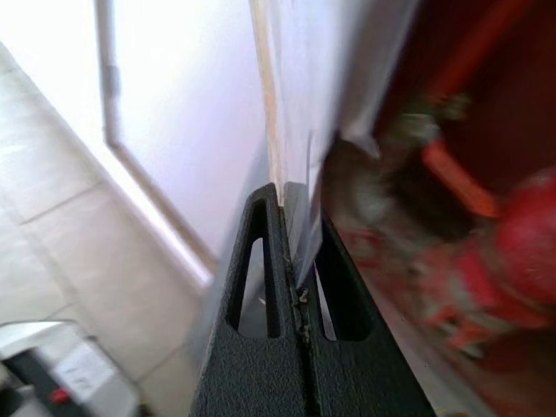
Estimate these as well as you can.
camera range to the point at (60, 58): 1226 millimetres.
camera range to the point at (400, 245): 482 millimetres.
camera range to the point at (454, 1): 353 millimetres.
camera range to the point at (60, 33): 1131 millimetres.
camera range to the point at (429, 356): 445 millimetres.
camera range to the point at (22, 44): 1394 millimetres.
